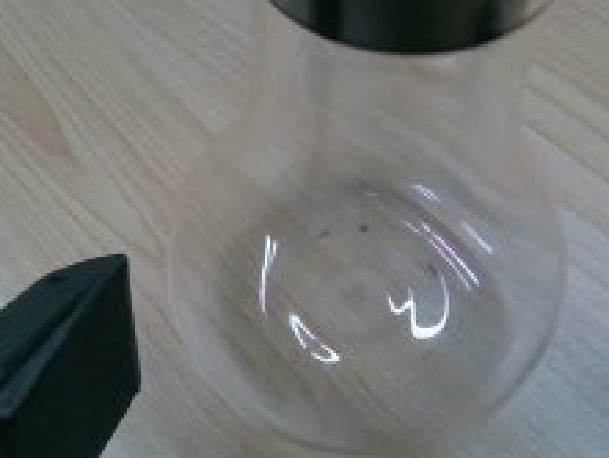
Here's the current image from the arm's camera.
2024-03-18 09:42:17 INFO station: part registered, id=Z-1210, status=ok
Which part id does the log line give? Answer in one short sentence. The part id is Z-1210.
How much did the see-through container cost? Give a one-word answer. Unknown
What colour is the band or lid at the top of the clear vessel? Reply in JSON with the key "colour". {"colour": "black"}
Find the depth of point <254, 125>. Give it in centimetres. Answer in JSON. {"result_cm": 19.3}
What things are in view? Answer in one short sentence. A clear rounded vessel with a dark top, a wood-grain surface and a dark gripper finger are in view.
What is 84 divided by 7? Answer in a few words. It is 12.
